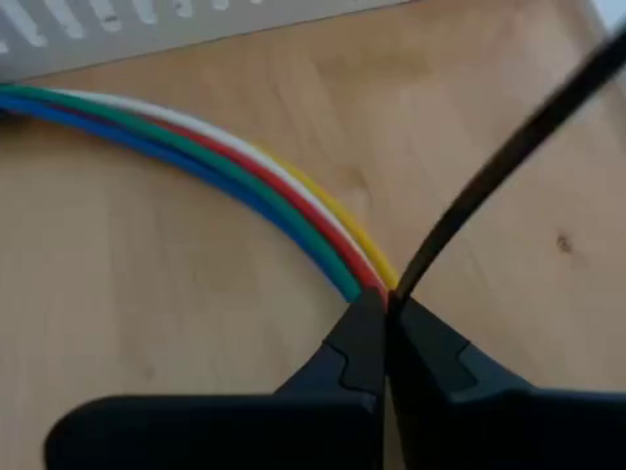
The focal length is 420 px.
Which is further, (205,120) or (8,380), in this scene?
(205,120)

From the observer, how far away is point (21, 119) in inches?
5.99

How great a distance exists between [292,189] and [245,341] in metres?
0.045

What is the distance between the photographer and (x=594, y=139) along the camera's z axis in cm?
13.4

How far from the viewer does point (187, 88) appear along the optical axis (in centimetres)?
15.3

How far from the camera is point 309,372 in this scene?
65 millimetres

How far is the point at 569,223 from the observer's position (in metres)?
0.123

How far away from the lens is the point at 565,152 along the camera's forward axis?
13.3 cm

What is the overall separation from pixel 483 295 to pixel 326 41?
10.7 centimetres

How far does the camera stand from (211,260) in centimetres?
12.7

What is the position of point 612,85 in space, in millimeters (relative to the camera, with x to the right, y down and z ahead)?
(105, -52, 142)

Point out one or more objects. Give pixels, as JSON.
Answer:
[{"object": "ziptie", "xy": [531, 131]}]

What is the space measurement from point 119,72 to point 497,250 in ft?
0.473

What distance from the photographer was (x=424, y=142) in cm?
13.8

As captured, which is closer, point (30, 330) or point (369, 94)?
point (30, 330)

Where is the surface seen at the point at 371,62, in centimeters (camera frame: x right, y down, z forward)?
(2.1, -6.2, 15.2)

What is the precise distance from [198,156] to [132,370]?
0.064m
